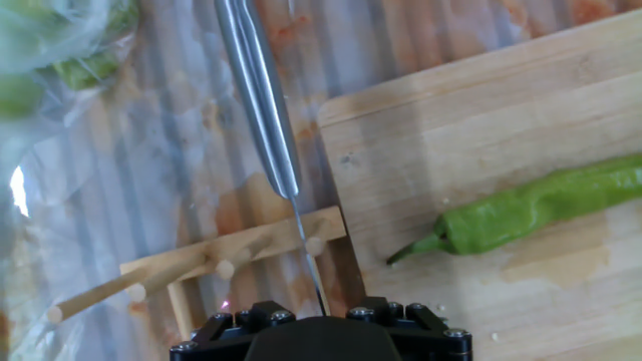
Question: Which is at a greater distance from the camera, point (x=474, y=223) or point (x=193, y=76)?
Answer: Point (x=193, y=76).

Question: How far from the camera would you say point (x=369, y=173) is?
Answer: 301mm.

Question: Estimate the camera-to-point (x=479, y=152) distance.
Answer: 296mm.

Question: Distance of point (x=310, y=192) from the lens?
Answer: 321mm.

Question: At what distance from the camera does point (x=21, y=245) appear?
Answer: 338mm.

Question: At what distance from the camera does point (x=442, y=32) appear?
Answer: 314mm.

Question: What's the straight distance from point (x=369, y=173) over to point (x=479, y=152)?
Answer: 73mm.

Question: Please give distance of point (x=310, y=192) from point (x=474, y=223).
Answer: 114mm.

